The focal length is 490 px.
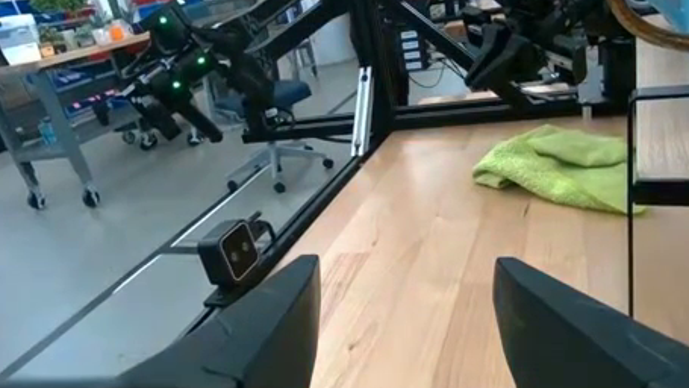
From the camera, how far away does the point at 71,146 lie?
329.3 cm

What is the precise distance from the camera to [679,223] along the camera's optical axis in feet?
1.30

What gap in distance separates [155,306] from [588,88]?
167.9 centimetres

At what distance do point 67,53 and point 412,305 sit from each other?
356.5 cm

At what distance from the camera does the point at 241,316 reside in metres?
0.08

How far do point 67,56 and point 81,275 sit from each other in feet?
5.60

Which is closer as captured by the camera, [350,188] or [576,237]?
[576,237]

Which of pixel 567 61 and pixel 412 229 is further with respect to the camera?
pixel 567 61

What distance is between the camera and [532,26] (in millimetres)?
561

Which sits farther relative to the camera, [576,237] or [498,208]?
[498,208]

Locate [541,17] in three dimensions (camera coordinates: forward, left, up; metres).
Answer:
(0.554, -0.226, 0.203)

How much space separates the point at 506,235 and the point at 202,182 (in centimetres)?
285.4

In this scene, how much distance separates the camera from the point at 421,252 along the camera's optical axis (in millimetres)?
451

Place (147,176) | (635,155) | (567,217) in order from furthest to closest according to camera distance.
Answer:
(147,176), (567,217), (635,155)

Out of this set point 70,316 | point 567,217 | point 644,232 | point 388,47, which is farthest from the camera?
point 70,316

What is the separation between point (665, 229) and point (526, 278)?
0.38 metres

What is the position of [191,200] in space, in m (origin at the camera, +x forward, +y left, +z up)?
(2.812, 0.853, -0.039)

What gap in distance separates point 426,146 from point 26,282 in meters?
2.30

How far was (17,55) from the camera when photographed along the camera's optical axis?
132.50 inches

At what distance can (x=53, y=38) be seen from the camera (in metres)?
3.59

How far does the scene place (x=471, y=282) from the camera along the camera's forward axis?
15.42 inches

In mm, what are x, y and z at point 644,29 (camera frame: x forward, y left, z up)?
(241, -152, 83)

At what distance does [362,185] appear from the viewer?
63.2 centimetres
